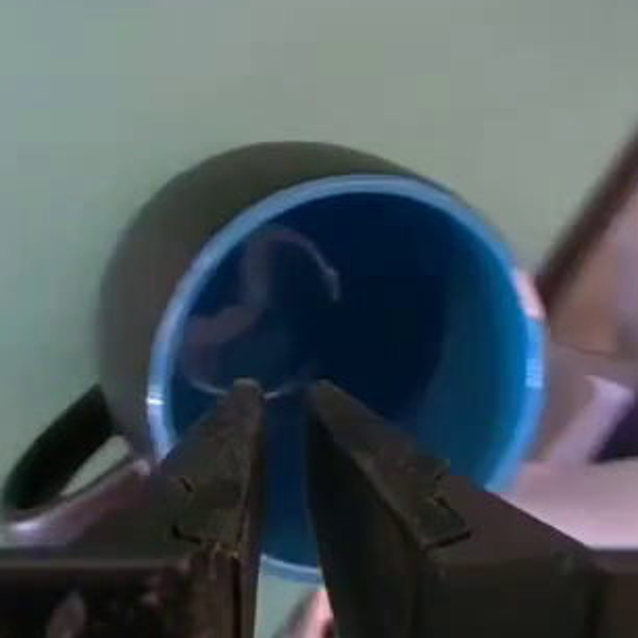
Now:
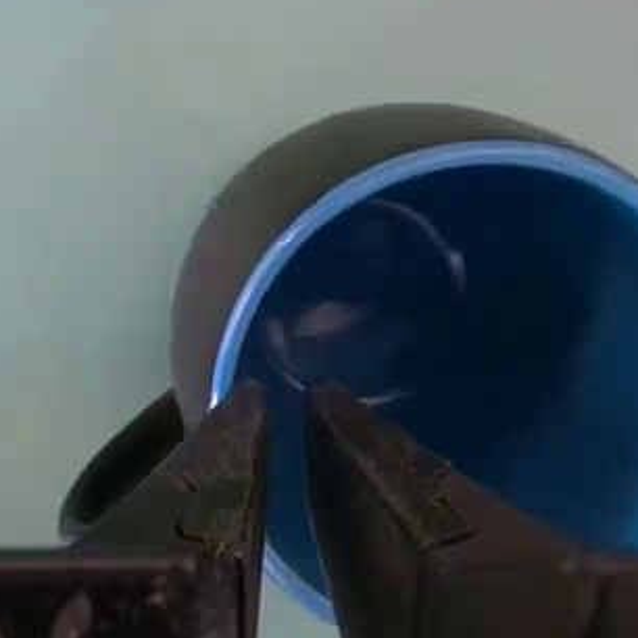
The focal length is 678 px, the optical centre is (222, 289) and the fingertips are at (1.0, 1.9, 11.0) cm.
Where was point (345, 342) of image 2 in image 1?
[246, 346]
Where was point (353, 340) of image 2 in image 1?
[253, 344]
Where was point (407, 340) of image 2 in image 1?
[291, 340]
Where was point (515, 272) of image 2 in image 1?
[376, 279]
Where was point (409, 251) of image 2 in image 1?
[293, 267]
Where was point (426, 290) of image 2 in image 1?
[310, 301]
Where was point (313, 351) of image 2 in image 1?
[219, 353]
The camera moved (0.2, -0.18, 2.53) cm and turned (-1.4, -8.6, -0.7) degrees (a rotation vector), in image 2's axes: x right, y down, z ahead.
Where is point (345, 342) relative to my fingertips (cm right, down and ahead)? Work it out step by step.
Match in image 1: (246, 346)
Lens distortion: small, but the parallax is too slight for a reliable depth
Depth ~ 19.1 cm
Right of the camera = (x - centre x) * depth / focal length = (345 - 222) * 19.1 / 678 = 3.5 cm
Down from the camera = (y - centre y) * depth / focal length = (342 - 289) * 19.1 / 678 = 1.5 cm
From the fingertips = (right, down, depth) - fingertips = (3.5, 1.5, 19.1) - (1.0, 1.9, 11.0) = (2.5, -0.4, 8.1) cm
Between the fingers? no
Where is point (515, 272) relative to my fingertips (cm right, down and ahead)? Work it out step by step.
Match in image 1: (376, 279)
Lens distortion: small, but the parallax is too slight for a reliable depth
Depth ~ 16.1 cm
Right of the camera = (x - centre x) * depth / focal length = (515 - 222) * 16.1 / 678 = 7.0 cm
Down from the camera = (y - centre y) * depth / focal length = (272 - 289) * 16.1 / 678 = -0.4 cm
From the fingertips = (right, down, depth) - fingertips = (7.0, -0.4, 16.1) - (1.0, 1.9, 11.0) = (6.0, -2.3, 5.1) cm
Between the fingers? no
